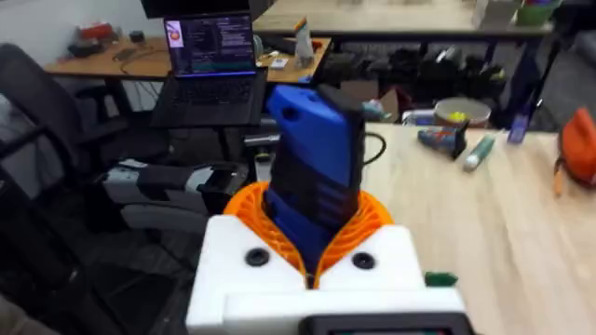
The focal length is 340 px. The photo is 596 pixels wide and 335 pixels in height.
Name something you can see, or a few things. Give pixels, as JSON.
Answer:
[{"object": "screwdriver", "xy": [317, 167]}]

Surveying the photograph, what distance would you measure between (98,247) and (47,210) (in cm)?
50.8

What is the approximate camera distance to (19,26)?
1759 mm

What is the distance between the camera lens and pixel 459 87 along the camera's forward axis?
2399 mm

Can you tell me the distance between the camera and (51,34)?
191.3cm

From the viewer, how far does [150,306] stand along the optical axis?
1.452 metres

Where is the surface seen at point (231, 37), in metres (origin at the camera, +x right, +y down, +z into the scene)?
(-0.241, -0.424, 1.161)

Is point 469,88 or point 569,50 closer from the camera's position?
point 469,88

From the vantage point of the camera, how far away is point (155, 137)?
1702 mm

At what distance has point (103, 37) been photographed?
2047 millimetres

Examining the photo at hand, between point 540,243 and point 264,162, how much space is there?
21.49 inches

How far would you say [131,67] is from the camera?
69.97 inches

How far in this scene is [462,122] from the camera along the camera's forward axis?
890 millimetres

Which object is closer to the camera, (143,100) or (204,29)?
(204,29)

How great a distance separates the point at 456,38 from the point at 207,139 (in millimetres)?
1755

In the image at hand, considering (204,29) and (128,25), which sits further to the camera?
(128,25)

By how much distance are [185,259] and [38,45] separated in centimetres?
142.1

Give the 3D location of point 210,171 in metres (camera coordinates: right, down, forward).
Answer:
(-0.141, 0.015, 0.528)
